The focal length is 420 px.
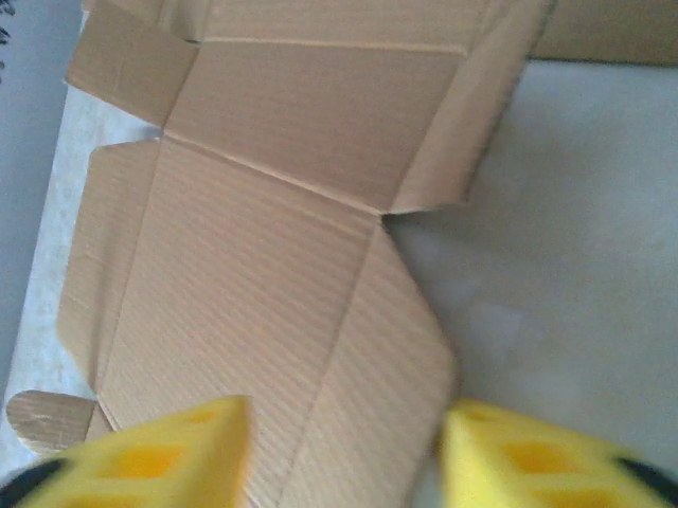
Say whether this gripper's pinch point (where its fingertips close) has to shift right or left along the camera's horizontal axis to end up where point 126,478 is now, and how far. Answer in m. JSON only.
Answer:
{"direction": "left", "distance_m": 0.032}

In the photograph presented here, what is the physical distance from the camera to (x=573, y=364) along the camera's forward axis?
0.09 m

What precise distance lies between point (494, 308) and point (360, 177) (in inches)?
2.27

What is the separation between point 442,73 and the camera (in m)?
0.12

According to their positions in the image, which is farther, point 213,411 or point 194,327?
point 194,327

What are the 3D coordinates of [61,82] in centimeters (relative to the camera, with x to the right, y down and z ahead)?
(-25.5, -16.3, 38.0)

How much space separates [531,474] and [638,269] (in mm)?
50

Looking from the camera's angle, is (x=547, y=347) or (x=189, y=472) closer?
(x=189, y=472)

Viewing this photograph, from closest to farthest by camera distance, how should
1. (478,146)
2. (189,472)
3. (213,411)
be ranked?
(189,472), (213,411), (478,146)

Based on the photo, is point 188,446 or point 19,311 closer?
point 188,446

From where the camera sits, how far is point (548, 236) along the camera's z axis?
9.6 cm

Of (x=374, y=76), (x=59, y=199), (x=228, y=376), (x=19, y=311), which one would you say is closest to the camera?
(x=374, y=76)

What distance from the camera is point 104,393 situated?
8.94 inches

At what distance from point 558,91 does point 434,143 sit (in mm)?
32

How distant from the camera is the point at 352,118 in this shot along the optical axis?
0.14 m

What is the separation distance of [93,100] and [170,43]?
0.13 m

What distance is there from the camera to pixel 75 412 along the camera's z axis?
0.23 meters

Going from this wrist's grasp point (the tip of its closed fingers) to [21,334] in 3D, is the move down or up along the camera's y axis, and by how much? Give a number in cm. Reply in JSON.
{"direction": "down", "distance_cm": 2.9}

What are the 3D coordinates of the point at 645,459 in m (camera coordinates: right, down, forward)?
(0.059, 0.039, 0.080)

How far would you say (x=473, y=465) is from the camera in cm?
6.4

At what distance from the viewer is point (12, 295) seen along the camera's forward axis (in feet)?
1.27

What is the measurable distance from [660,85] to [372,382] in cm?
9.7

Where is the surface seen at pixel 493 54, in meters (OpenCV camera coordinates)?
(0.040, -0.054, 0.109)

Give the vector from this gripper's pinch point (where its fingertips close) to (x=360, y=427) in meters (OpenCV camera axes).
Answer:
(0.006, 0.013, 0.027)

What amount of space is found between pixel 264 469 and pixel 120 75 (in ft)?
0.61

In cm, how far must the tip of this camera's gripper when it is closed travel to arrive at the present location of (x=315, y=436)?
4.3

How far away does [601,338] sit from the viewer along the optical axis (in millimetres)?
87
